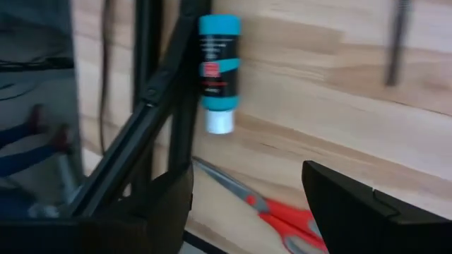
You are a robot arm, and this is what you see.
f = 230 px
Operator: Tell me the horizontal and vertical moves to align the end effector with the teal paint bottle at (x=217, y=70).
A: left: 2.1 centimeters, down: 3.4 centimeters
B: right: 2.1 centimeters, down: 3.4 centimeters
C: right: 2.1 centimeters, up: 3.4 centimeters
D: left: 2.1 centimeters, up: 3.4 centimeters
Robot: D
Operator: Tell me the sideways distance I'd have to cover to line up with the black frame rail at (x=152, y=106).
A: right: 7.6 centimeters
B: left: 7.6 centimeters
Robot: B
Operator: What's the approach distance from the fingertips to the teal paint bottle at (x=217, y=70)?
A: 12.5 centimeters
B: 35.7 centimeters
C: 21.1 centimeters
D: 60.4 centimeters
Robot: A
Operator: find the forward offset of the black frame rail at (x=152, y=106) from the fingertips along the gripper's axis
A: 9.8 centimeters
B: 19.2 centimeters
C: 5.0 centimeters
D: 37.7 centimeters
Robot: A
